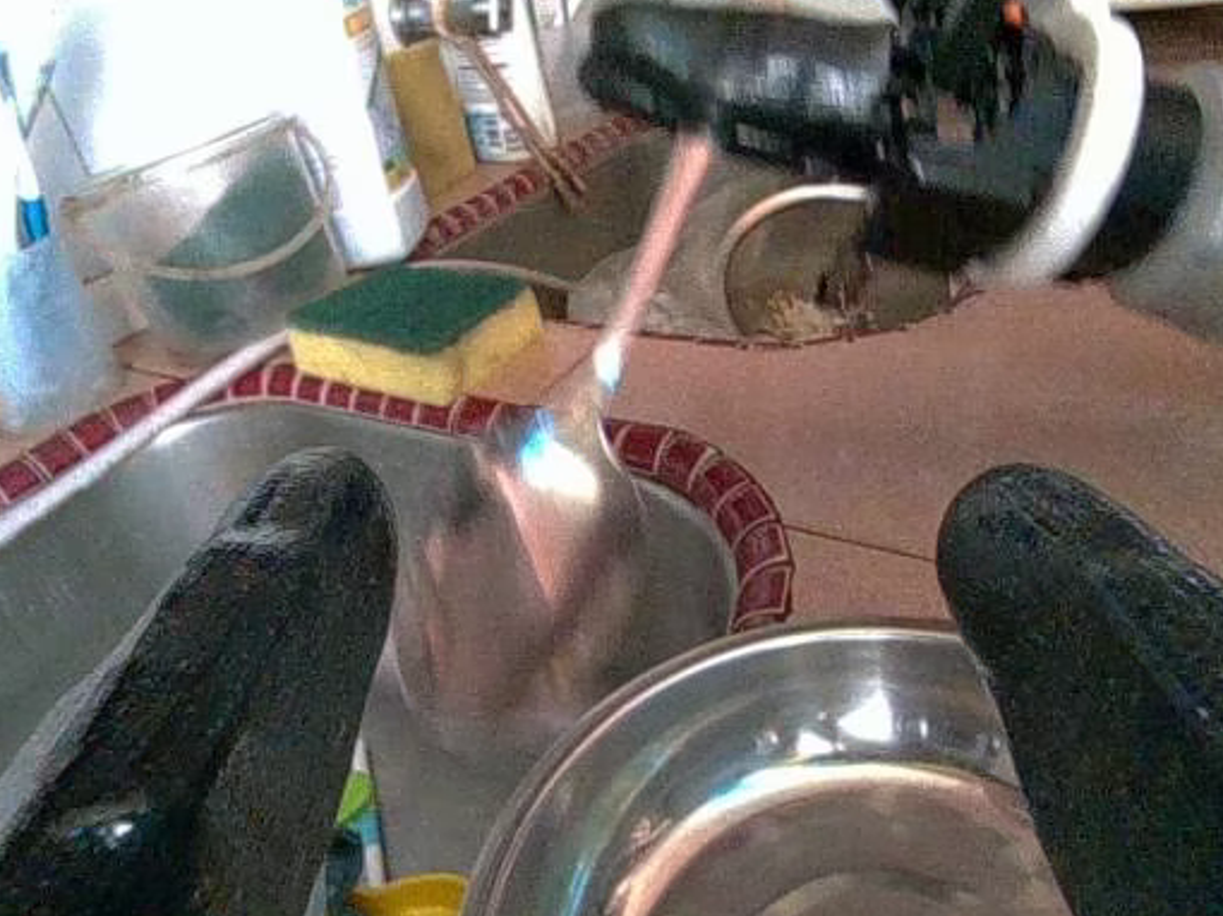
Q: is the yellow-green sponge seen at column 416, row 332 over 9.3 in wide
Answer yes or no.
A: No
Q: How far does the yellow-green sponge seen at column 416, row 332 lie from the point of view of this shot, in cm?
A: 40.6
